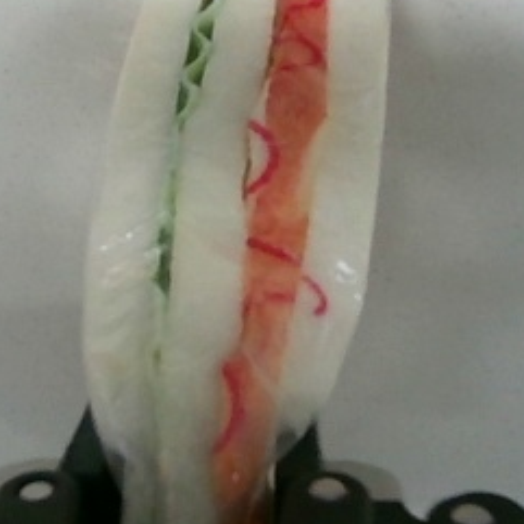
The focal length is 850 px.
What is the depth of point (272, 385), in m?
0.124
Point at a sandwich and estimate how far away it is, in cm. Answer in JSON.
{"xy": [246, 231], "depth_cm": 13.2}
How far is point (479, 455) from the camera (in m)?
0.231
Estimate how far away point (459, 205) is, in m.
0.208
